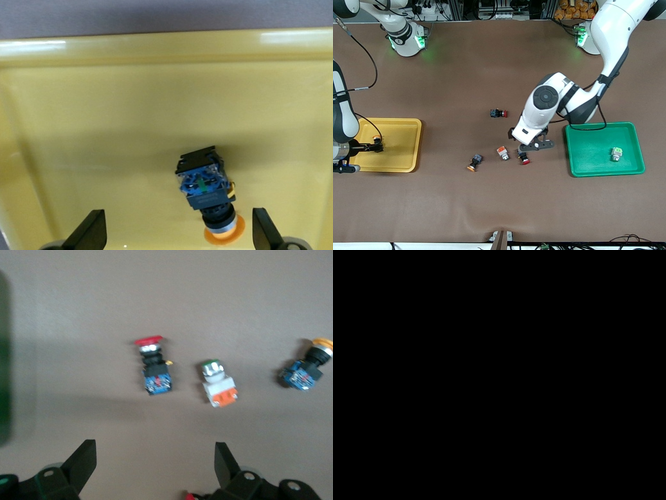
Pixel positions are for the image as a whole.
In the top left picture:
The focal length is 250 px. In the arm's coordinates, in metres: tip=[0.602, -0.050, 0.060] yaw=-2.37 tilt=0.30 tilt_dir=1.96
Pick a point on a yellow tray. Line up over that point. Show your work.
Yellow tray: at (40, 50)
Spot straight below the gripper: (186, 180)
Offset right in the image: about -0.098 m
Offset up in the image: about 0.100 m
Image right, in the arm's axes = (cos(yaw), sin(yaw)) = (cos(-2.37), sin(-2.37)) = (-0.717, -0.697)
Image up, in the arm's axes = (-sin(yaw), cos(yaw)) = (0.697, -0.717)
Move = offset right * image right + offset up * image up = -0.098 * (-0.717, -0.697) + 0.100 * (0.697, -0.717) = (0.140, -0.003) m
Target = tip + move = (0.602, -0.050) + (0.140, -0.003) = (0.742, -0.053) m
Distance to move = sqrt(0.140^2 + (-0.003)^2) = 0.140 m
Already lined up (within 0.02 m)? 0.140 >= 0.02, so no
